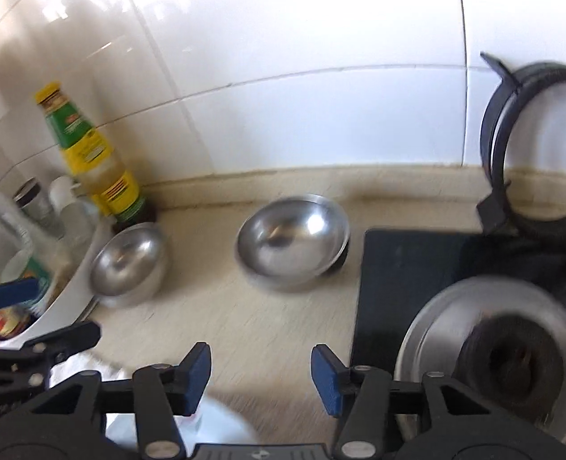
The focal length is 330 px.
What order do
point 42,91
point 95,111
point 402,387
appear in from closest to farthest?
point 402,387, point 42,91, point 95,111

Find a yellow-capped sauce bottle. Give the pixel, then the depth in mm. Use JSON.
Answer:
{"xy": [92, 155], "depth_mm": 369}

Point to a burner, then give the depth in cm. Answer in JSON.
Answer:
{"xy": [499, 357], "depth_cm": 21.2}

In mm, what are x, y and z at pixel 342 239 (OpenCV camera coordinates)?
(55, 8, 310)

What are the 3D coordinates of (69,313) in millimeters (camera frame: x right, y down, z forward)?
(-278, 101, 358)

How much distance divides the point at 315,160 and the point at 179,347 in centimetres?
26.8

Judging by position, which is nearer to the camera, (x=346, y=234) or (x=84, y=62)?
(x=346, y=234)

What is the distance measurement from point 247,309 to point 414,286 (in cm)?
17.3

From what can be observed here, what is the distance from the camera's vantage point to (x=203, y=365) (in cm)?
10.5

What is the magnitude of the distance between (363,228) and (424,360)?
173 mm

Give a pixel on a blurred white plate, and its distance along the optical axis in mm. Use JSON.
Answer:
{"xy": [222, 423], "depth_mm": 233}

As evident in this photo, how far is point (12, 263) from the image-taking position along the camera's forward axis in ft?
0.97

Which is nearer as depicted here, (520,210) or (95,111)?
(520,210)

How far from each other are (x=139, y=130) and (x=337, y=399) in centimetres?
43.3

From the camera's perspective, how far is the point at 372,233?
36.4 cm

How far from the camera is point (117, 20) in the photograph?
0.963ft

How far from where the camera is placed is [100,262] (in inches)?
15.07

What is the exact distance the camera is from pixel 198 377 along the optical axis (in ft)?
0.32

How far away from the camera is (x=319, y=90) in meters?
0.33

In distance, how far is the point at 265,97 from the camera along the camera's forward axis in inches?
13.81
